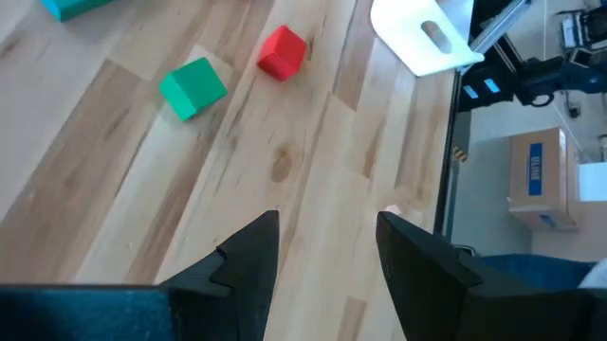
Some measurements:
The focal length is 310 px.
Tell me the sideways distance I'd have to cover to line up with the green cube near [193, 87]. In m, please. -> Something like 0.088 meters left.
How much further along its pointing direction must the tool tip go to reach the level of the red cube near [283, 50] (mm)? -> It's 184 millimeters.
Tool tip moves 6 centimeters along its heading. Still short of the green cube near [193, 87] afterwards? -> yes
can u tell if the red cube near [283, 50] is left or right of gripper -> Confirmed: left.
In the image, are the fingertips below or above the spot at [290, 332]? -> In the image, the fingertips are above the spot at [290, 332].
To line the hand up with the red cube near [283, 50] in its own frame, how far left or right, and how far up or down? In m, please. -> It's 0.030 meters left and 0.065 meters up in the gripper's frame.
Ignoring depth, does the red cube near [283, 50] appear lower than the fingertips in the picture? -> No.
